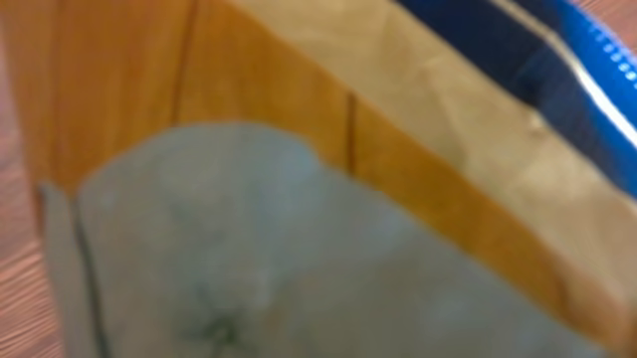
Question: How far from the camera would you say the point at (x=42, y=205) is?
A. 15.7 centimetres
B. 38.8 centimetres
C. 61.1 centimetres
D. 24.6 centimetres
Answer: D. 24.6 centimetres

Question: Which of the point at (x=20, y=127) or the point at (x=54, y=331) is the shorter distance from the camera?
A. the point at (x=54, y=331)
B. the point at (x=20, y=127)
Answer: B. the point at (x=20, y=127)

Question: How far from the camera would you say the point at (x=25, y=291) is?
A. 44.5 centimetres
B. 75.9 centimetres
C. 26.0 centimetres
Answer: C. 26.0 centimetres

Question: What depth would a depth sensor at the camera report for the point at (x=15, y=81)?
A. 16.0 centimetres
B. 23.5 centimetres
Answer: B. 23.5 centimetres

Question: distance from the point at (x=50, y=242) to the point at (x=21, y=110)?
A. 5.0 centimetres
B. 10.1 centimetres
C. 20.3 centimetres
Answer: B. 10.1 centimetres

